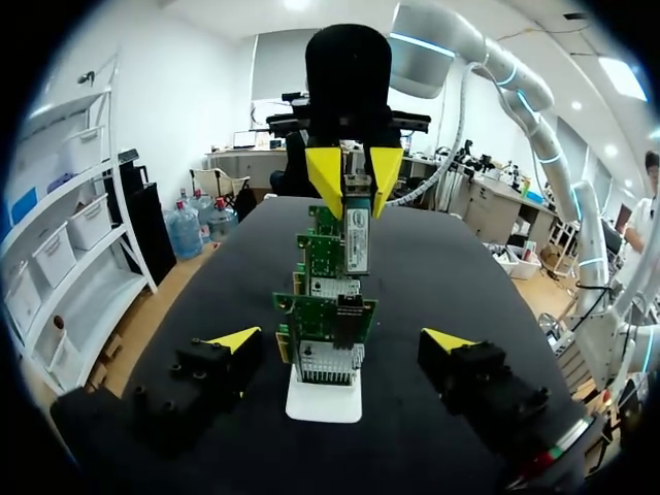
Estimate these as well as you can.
What depth does the camera see the module at (x=358, y=236) at?
(1) 11.8 cm
(2) 19.8 cm
Answer: (1)
What depth does the camera see the spot at (x=258, y=410) at?
(1) 8.2 cm
(2) 17.5 cm
(3) 37.6 cm
(4) 80.7 cm
Answer: (2)
What depth does the camera see the spot at (x=431, y=166) at?
(1) 434.4 cm
(2) 246.3 cm
(3) 139.6 cm
(4) 766.1 cm
Answer: (2)
What depth does the camera see the spot at (x=166, y=233) at?
(1) 236.1 cm
(2) 129.6 cm
Answer: (2)
